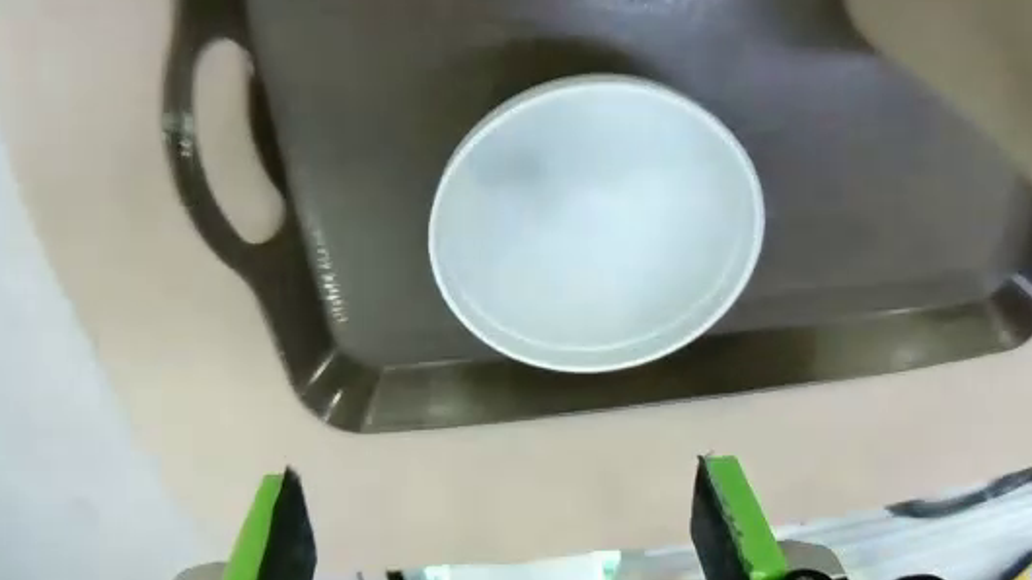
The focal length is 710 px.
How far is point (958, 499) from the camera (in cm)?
69.0
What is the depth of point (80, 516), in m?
1.655
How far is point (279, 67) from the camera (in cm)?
24.8
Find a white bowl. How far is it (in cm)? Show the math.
Location: (598, 218)
Opposite edges: (431, 223), (764, 223)
Span in the image = 764 − 431 = 333 px
Actual span ≈ 11.3 cm
Distance = focal length × actual span / span in the image = 710 × 11.3 / 333 = 24.1 cm
